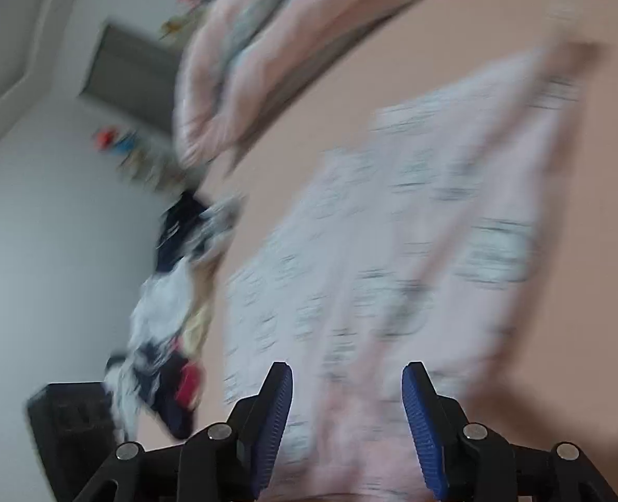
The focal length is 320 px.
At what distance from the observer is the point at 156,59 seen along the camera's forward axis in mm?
1913

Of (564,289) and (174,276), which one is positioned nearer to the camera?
(564,289)

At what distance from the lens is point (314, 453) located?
0.195 m

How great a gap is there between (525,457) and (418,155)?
0.235m

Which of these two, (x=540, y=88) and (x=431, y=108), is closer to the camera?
(x=540, y=88)

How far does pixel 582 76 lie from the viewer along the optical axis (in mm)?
135

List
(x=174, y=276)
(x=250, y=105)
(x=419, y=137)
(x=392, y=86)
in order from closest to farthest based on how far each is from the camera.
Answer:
(x=419, y=137) → (x=392, y=86) → (x=174, y=276) → (x=250, y=105)

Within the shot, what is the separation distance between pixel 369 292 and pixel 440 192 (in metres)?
0.087

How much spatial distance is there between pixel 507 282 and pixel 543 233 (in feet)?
0.108

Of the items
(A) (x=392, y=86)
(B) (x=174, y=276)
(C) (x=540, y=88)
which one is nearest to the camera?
(C) (x=540, y=88)

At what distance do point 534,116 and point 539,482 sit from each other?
209 mm

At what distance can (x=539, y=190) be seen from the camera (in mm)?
144

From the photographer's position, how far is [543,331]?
0.375 ft

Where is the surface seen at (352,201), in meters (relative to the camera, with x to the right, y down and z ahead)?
(0.041, -0.047, 0.302)

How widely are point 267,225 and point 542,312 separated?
394 millimetres

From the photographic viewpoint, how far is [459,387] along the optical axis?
0.451 ft

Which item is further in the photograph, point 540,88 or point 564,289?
point 540,88

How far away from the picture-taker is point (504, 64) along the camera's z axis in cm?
20.4

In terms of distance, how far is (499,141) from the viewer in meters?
0.181

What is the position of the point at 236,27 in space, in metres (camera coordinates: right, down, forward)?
(-0.187, -0.533, 0.623)

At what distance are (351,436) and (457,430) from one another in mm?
129

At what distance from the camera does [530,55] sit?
0.182m

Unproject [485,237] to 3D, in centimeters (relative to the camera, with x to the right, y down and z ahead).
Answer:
(9.9, -1.0, 16.3)
